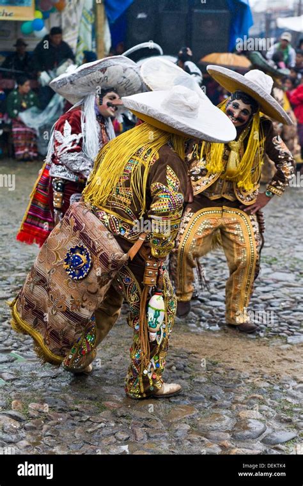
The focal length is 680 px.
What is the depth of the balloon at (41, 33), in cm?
1316.4
